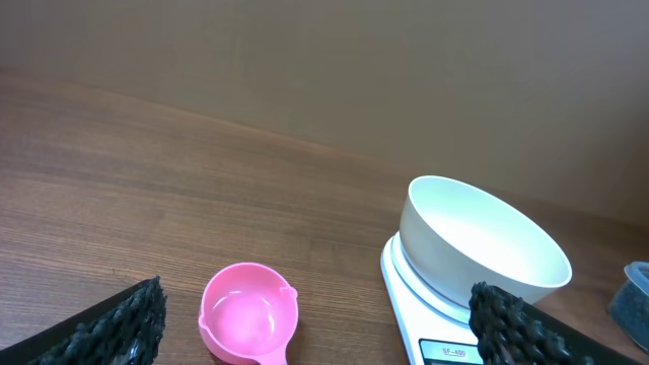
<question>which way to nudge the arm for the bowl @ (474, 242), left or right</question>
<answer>right</answer>
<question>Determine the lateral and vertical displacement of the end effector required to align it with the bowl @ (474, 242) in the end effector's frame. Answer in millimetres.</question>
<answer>right: 181, then down: 167</answer>
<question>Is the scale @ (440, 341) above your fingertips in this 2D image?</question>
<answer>Nope</answer>
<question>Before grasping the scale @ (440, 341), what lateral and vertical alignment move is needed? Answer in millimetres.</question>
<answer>right: 102, then down: 179</answer>
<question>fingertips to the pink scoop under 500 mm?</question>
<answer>Yep</answer>
